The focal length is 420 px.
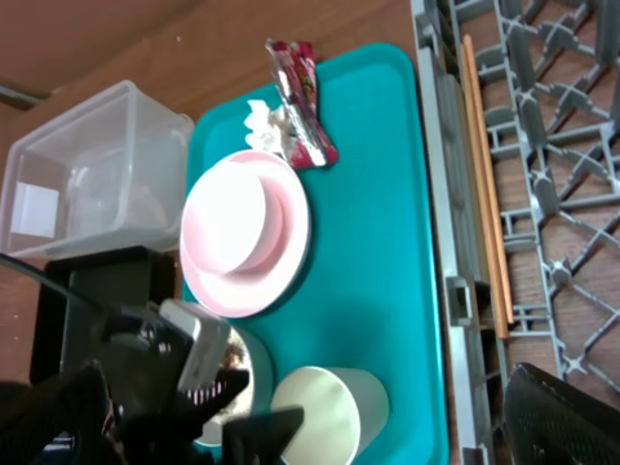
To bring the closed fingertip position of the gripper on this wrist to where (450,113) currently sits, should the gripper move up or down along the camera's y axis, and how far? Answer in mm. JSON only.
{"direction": "up", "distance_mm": 121}

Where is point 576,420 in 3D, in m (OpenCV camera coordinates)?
(0.046, 0.032, 0.072)

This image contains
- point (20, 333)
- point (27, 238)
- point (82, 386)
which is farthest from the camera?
point (20, 333)

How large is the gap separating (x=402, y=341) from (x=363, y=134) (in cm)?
20.1

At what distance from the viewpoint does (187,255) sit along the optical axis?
454 millimetres

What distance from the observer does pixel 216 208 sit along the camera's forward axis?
45.4 centimetres

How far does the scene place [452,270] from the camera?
0.253 m

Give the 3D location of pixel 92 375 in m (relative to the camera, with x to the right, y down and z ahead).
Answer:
(-0.048, 0.031, 0.091)

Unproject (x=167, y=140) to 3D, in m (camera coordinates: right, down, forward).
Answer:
(-0.179, -0.116, 0.522)

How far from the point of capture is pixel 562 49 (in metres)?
0.331

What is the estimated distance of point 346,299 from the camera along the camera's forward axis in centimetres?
39.7

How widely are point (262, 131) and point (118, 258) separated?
302 millimetres

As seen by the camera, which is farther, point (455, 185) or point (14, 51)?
point (14, 51)

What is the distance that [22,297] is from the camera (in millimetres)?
747

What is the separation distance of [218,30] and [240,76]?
99 mm

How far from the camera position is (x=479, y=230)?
1.001ft

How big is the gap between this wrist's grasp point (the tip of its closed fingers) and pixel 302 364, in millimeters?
328

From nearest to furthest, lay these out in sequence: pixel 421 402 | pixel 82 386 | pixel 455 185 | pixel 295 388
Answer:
pixel 82 386 → pixel 455 185 → pixel 295 388 → pixel 421 402

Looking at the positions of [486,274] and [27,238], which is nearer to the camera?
[486,274]

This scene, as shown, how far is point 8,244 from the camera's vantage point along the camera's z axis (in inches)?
24.19

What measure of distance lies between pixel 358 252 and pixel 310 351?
0.107 meters

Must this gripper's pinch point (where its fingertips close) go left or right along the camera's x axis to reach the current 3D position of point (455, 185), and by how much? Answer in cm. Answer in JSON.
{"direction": "right", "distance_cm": 10.0}

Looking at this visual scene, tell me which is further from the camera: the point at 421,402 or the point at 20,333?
the point at 20,333

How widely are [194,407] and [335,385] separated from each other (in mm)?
102

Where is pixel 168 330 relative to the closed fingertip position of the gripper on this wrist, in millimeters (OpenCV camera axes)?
(-75, 18, 130)

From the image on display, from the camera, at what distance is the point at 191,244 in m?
0.459

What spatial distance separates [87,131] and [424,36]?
0.510m
